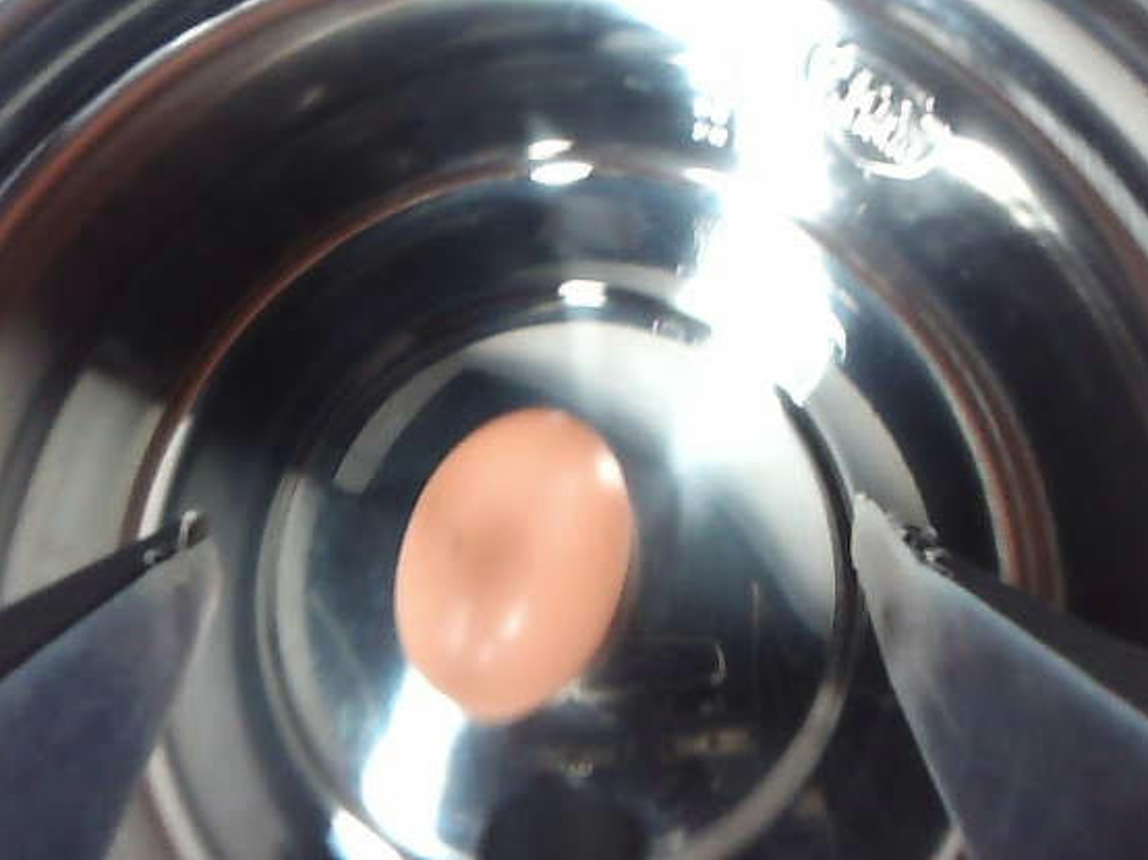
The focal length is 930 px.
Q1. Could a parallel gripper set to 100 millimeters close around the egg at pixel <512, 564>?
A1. Yes.

